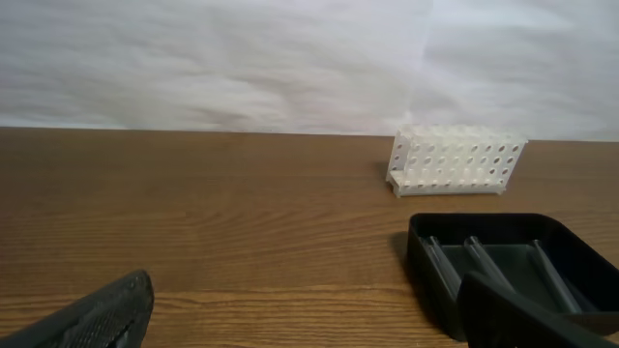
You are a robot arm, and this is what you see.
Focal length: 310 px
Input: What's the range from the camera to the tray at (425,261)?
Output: 12.2 in
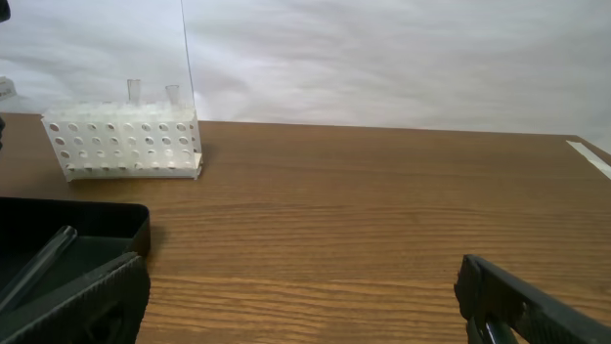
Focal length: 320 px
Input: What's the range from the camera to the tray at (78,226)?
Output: 13.2 in
